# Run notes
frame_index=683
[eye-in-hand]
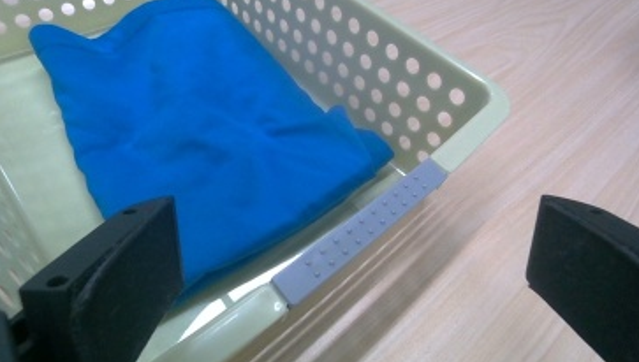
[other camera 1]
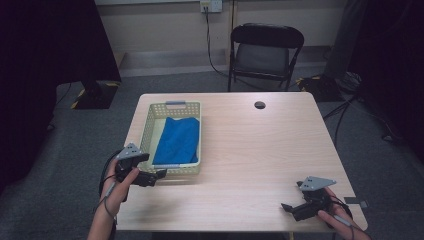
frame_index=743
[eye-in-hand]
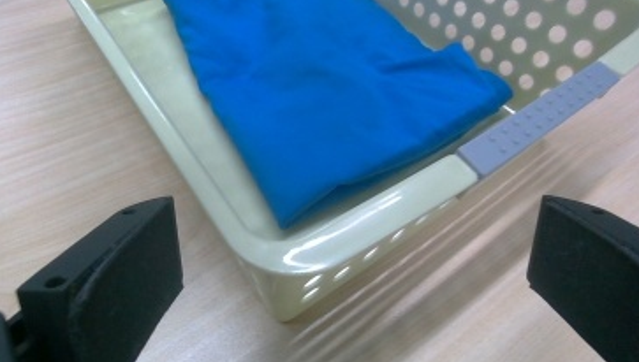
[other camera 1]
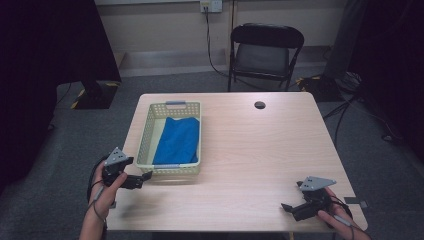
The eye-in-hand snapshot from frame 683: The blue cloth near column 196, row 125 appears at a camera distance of 22.0 centimeters.
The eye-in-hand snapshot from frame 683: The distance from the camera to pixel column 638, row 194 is 27.1 centimeters.
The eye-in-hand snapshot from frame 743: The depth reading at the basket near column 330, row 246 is 8.9 centimeters.
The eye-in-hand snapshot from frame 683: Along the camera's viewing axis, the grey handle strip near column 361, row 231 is 12.5 centimeters out.
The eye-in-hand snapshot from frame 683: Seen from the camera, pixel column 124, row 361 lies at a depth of 6.8 centimeters.
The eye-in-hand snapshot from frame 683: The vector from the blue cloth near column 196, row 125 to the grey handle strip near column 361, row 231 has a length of 13.6 centimeters.
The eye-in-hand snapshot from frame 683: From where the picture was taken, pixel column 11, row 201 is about 19.8 centimeters away.
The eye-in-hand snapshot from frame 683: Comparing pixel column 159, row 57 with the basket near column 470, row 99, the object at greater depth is pixel column 159, row 57.
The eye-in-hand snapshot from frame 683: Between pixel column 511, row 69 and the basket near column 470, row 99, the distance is 18.9 centimeters.
